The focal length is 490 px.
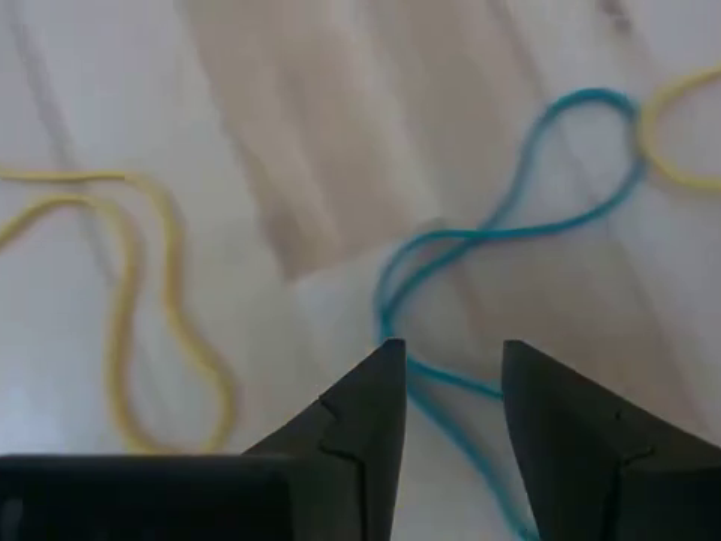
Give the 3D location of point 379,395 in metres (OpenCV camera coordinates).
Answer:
(0.003, 0.020, 0.076)

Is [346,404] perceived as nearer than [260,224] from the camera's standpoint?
Yes

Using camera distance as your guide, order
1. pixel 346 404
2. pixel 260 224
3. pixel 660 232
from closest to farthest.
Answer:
pixel 346 404 < pixel 660 232 < pixel 260 224

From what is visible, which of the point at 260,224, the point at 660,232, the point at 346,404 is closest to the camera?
the point at 346,404

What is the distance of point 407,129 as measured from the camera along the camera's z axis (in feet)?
0.408

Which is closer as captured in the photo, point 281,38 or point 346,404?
point 346,404

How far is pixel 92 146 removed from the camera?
0.470 feet

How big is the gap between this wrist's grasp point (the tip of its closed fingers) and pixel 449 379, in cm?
1.3

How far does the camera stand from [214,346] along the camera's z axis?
0.132m

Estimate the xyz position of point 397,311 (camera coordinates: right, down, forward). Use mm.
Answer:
(10, 10, 122)

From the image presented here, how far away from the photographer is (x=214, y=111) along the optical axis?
13.6 cm

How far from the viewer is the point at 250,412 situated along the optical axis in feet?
0.423

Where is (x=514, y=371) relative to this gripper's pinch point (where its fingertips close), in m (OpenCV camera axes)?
(0.008, 0.000, -0.016)

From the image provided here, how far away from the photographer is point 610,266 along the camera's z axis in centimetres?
11.2

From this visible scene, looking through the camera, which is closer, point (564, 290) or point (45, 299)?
point (564, 290)

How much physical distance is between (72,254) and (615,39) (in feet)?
0.505

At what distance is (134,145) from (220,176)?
27 millimetres

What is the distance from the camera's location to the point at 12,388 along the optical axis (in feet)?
0.472

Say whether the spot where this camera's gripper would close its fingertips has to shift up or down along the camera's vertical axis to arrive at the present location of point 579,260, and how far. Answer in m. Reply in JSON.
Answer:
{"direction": "up", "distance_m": 0.022}

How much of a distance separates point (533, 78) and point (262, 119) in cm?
7.1

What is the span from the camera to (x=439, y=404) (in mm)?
119

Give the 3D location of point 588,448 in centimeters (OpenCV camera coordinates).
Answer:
(3.1, 2.4, 6.3)

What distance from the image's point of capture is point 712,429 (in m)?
0.105

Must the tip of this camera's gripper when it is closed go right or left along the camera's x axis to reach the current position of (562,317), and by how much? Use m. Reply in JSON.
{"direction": "right", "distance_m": 0.027}

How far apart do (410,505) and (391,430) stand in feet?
0.166

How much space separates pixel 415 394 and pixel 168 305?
70 mm
